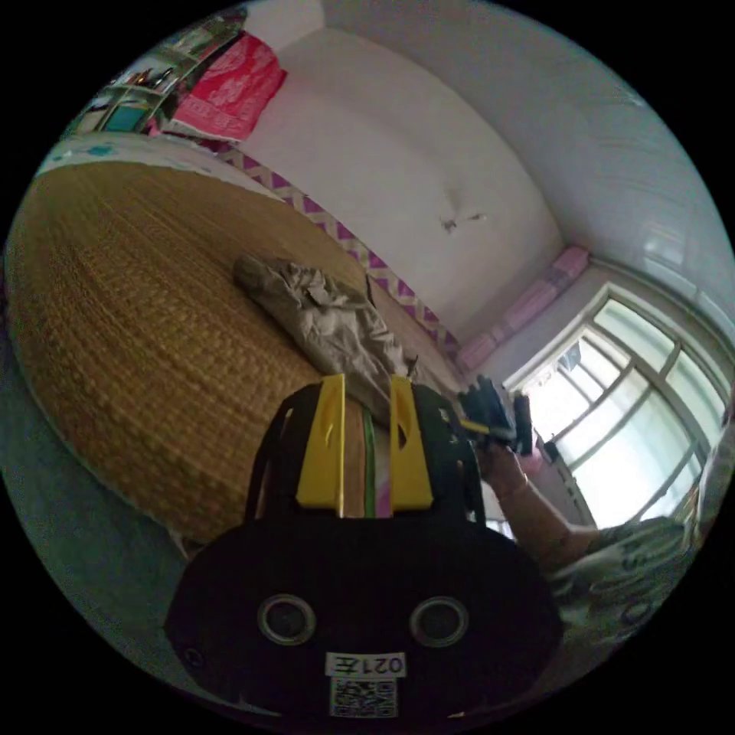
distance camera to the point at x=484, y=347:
2.31 m
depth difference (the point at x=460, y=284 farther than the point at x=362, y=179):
0.72 m
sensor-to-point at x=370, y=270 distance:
1.97 m
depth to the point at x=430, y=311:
2.33 m
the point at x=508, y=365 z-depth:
2.12 m
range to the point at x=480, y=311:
2.38 m
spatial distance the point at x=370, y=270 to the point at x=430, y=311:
0.82 m
